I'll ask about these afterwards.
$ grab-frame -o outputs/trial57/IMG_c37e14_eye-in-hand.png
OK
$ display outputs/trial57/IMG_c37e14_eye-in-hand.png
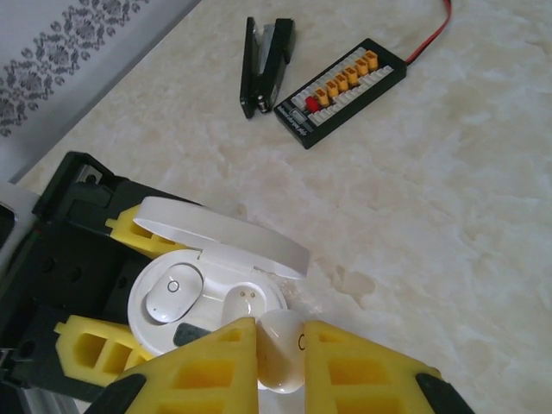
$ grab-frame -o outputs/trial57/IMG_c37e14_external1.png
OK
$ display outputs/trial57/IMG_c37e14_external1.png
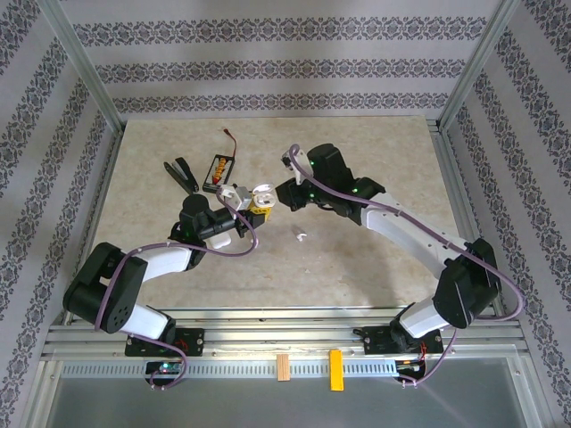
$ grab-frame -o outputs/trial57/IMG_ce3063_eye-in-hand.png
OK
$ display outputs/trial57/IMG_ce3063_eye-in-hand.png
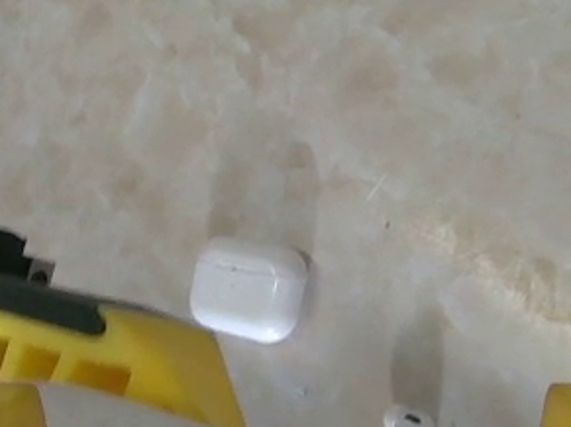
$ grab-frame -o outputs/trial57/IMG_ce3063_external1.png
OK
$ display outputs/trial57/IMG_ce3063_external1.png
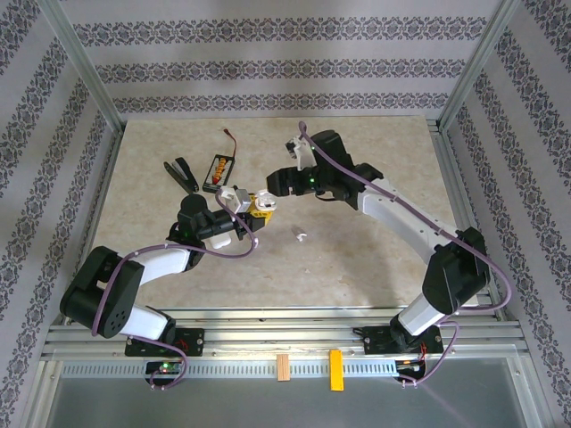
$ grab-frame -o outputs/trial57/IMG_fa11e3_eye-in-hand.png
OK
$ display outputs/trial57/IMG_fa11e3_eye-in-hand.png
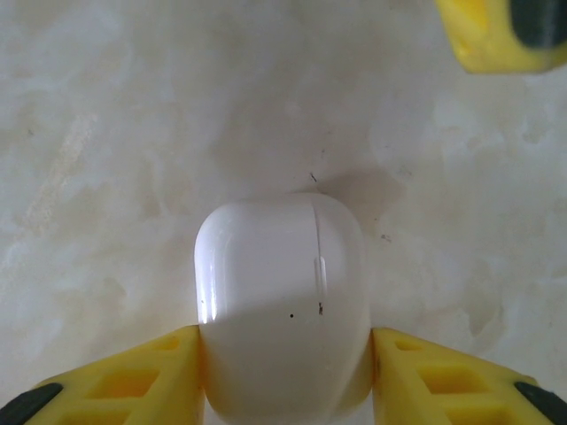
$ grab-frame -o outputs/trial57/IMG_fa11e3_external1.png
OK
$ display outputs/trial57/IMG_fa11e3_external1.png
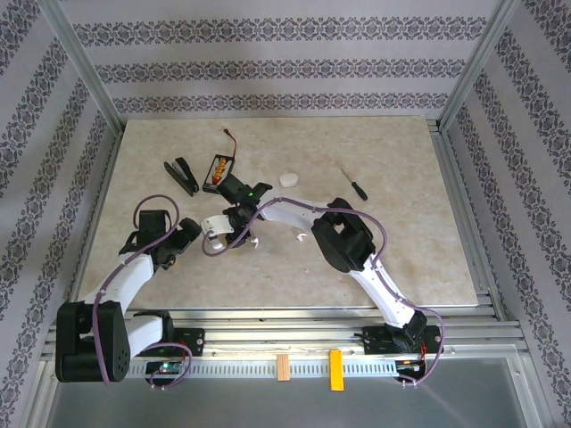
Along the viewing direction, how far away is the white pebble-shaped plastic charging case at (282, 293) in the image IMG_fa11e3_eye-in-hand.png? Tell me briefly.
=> 8.2 cm from the camera.
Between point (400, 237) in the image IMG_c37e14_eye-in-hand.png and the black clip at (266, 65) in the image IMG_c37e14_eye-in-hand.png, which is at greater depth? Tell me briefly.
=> The black clip at (266, 65) in the image IMG_c37e14_eye-in-hand.png is farther.
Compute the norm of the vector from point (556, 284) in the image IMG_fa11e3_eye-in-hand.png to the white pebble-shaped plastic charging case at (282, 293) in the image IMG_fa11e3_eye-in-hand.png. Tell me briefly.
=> Straight line: 10.1 cm.
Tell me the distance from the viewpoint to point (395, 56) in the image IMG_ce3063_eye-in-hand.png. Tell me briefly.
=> 36.7 cm or so.
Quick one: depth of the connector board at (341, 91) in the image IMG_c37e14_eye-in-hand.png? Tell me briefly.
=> Roughly 38.5 cm.
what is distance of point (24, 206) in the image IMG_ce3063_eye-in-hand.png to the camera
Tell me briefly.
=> About 49.4 cm from the camera.
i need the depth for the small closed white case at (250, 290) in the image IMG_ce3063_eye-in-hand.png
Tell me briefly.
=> The depth is 35.8 cm.
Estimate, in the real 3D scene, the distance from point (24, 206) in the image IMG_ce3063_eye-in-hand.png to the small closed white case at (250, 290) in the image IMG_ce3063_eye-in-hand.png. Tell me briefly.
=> That's roughly 20.7 cm.
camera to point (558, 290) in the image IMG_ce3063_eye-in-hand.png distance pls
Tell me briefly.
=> That's 30.2 cm.
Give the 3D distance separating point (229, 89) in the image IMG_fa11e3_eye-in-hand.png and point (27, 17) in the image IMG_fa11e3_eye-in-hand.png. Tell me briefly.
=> About 6.0 cm apart.
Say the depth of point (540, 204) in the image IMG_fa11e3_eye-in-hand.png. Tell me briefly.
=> Roughly 11.9 cm.
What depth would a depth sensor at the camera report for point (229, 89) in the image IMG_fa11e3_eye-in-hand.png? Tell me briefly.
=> I'd say 10.6 cm.
